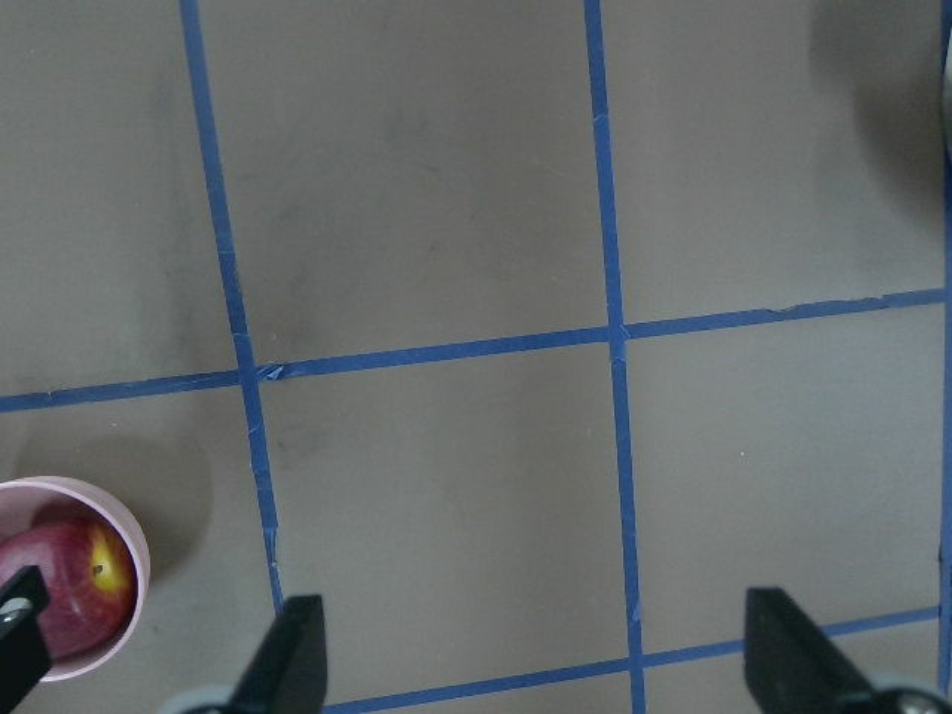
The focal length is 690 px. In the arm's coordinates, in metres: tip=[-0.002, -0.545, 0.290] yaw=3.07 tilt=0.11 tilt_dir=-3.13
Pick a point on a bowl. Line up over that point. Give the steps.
Bowl: at (37, 499)
Going straight down, the gripper lands at: (452, 408)
Gap right in the image: about -0.253 m
Gap up in the image: about -0.044 m
Image right, in the arm's axes = (cos(yaw), sin(yaw)) = (cos(3.07), sin(3.07)) = (-0.997, 0.072)
Image up, in the arm's axes = (-sin(yaw), cos(yaw)) = (-0.072, -0.997)
Move = gap right * image right + gap up * image up = -0.253 * (-0.997, 0.072) + (-0.044) * (-0.072, -0.997) = (0.255, 0.026) m
Goal = tip + move = (-0.002, -0.545) + (0.255, 0.026) = (0.253, -0.519) m
Length of the move = sqrt(0.255^2 + 0.026^2) = 0.256 m
Lined up before moving (within 0.02 m)? 0.256 >= 0.02, so no
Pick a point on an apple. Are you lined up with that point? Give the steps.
Apple: at (81, 554)
Going straight down, the gripper lands at: (452, 408)
Gap right in the image: about -0.214 m
Gap up in the image: about -0.066 m
Image right, in the arm's axes = (cos(yaw), sin(yaw)) = (cos(3.07), sin(3.07)) = (-0.997, 0.072)
Image up, in the arm's axes = (-sin(yaw), cos(yaw)) = (-0.072, -0.997)
Move = gap right * image right + gap up * image up = -0.214 * (-0.997, 0.072) + (-0.066) * (-0.072, -0.997) = (0.218, 0.050) m
Goal = tip + move = (-0.002, -0.545) + (0.218, 0.050) = (0.216, -0.495) m
Length of the move = sqrt(0.218^2 + 0.050^2) = 0.224 m
Lined up (within 0.02 m)? 0.224 >= 0.02, so no
